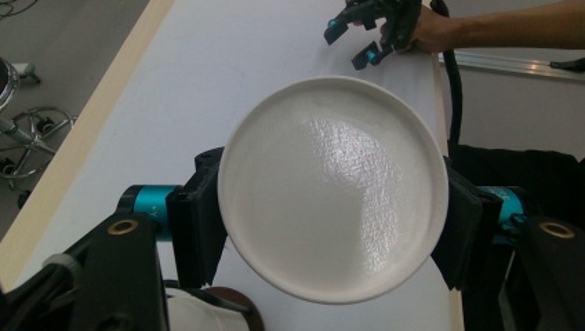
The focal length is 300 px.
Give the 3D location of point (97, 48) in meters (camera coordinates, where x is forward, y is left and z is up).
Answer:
(1.539, 1.006, 0.601)

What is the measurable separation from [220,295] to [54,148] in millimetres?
1268

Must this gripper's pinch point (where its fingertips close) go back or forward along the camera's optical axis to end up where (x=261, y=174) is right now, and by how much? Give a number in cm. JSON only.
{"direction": "back", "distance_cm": 3.0}

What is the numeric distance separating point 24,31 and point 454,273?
2.334 m

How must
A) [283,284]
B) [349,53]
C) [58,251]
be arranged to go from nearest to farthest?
[283,284] < [58,251] < [349,53]

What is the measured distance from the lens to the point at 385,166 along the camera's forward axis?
82mm

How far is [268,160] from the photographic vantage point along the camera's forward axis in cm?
8.3

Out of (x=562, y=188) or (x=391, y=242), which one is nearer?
(x=391, y=242)

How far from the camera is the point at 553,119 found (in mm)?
1167

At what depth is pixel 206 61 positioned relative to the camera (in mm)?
527

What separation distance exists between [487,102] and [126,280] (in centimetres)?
147.7

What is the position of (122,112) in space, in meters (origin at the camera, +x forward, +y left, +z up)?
(0.480, 0.273, 0.084)

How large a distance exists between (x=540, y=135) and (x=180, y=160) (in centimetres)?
132.6

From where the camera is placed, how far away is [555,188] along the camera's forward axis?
1.522ft

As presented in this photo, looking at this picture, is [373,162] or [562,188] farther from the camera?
[562,188]

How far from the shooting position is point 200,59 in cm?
52.9

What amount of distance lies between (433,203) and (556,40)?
50.8 cm

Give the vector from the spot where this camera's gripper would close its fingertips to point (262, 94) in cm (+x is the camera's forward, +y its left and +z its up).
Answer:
(36.6, 5.6, 11.9)

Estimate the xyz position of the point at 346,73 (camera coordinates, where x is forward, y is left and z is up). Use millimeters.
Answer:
(490, -92, 149)

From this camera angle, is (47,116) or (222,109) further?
(47,116)

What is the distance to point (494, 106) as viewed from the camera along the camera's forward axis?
3.999 feet

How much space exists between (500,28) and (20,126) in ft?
5.188

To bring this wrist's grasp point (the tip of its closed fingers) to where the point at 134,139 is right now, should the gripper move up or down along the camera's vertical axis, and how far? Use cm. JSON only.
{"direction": "up", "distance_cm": 4.4}

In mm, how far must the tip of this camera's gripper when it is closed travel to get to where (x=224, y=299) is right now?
244

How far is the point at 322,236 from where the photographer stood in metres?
0.078

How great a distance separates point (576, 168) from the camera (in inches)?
18.49

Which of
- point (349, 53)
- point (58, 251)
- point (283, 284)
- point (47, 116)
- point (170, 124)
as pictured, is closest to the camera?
point (283, 284)
